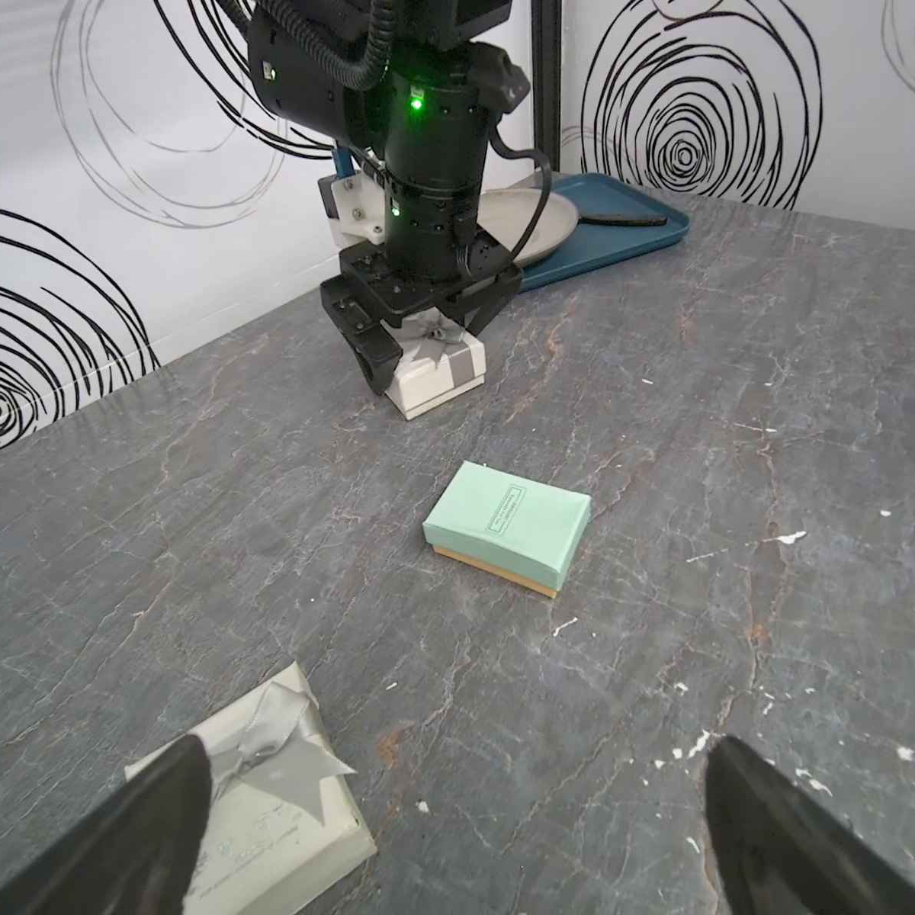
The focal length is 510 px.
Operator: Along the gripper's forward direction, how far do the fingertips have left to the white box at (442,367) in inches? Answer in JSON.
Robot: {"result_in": 12.3}
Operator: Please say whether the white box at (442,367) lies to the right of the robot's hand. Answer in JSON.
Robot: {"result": false}
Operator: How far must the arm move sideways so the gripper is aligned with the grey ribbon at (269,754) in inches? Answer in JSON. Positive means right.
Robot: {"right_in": -2.9}
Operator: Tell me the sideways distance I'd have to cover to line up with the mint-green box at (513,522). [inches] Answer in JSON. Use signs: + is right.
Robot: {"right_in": 1.1}
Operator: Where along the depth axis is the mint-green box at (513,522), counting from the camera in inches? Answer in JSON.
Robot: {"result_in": 10.9}
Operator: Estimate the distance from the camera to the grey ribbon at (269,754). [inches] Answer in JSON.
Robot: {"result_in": 7.8}
